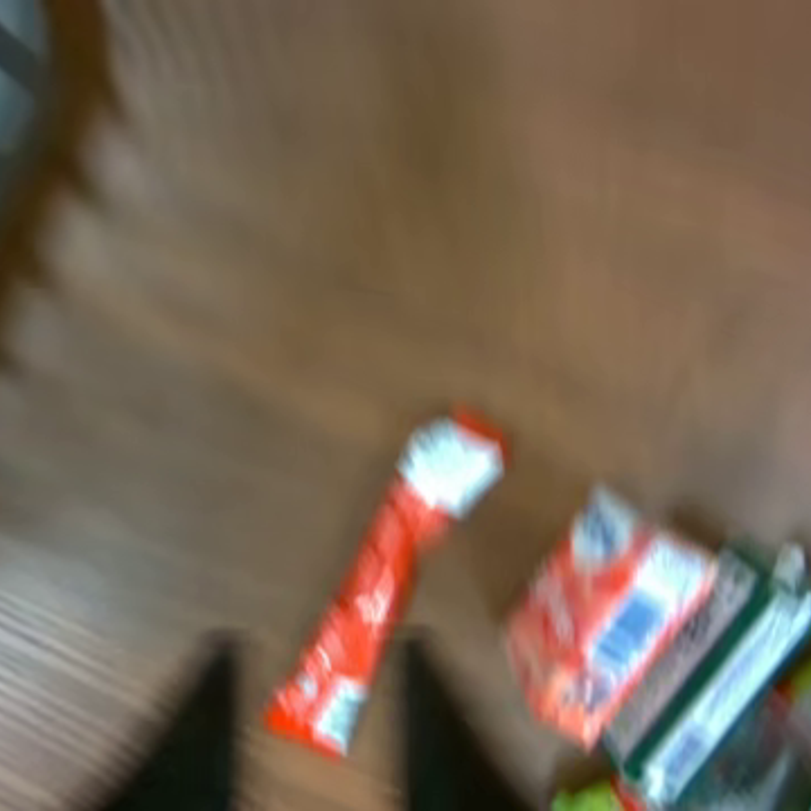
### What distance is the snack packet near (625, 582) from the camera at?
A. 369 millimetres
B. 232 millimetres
B

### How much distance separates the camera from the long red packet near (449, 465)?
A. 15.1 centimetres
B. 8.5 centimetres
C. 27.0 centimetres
C

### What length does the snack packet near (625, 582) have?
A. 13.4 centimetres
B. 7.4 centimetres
B

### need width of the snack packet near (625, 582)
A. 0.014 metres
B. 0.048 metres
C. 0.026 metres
B

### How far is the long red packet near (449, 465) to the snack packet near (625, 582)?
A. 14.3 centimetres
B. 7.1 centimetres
B

